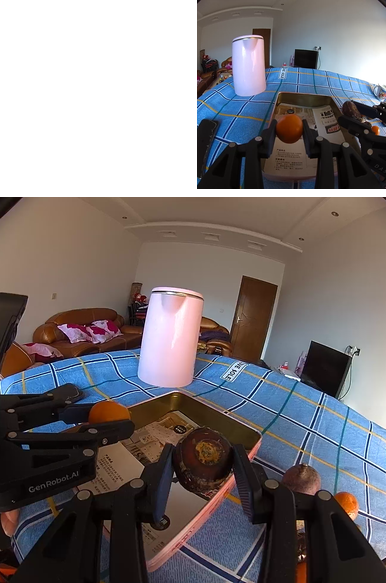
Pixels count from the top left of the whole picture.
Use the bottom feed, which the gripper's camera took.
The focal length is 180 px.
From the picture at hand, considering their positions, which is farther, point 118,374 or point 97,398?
point 118,374

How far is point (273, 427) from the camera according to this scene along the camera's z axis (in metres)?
0.316

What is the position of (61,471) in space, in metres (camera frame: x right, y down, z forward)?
(-0.067, 0.039, 0.067)

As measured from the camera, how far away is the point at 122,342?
2487 millimetres

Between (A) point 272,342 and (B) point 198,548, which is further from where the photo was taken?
(A) point 272,342

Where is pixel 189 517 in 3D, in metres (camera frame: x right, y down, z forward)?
(-0.004, 0.118, 0.140)

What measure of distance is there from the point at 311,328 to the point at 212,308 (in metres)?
2.473

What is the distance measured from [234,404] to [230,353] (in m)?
3.199

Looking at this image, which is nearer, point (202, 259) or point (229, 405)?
point (229, 405)

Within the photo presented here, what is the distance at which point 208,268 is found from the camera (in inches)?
140.80

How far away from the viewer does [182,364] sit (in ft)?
1.315

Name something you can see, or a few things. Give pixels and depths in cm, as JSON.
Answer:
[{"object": "purple-brown fruit", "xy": [301, 479], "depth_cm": 15.4}, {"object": "dark brown round fruit", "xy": [203, 461], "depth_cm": 9.8}]

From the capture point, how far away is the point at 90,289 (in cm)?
260.1

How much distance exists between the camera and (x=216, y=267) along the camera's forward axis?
3.550 m

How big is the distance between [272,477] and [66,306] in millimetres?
3338

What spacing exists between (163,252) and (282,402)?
4.709 m

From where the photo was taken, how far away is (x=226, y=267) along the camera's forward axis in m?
3.528

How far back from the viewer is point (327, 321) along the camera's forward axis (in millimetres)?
1681
